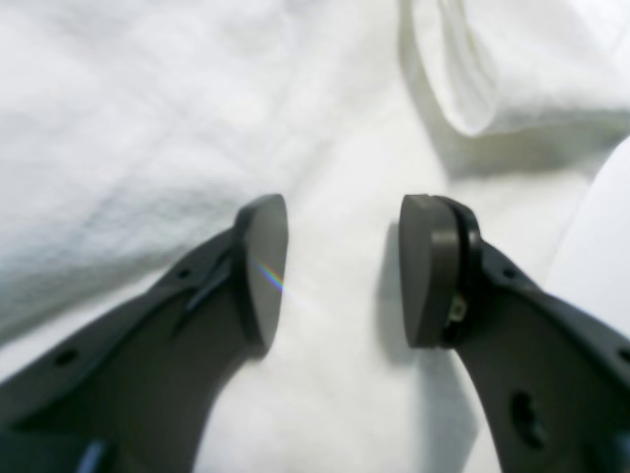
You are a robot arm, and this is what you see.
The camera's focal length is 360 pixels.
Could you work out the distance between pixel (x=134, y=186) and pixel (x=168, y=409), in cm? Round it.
7 centimetres
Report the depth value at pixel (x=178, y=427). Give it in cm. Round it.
7 centimetres
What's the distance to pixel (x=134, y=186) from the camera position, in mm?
114 millimetres
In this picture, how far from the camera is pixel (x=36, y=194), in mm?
110 millimetres
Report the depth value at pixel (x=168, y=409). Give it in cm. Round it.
7 centimetres
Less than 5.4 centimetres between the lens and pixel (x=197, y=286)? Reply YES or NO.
NO
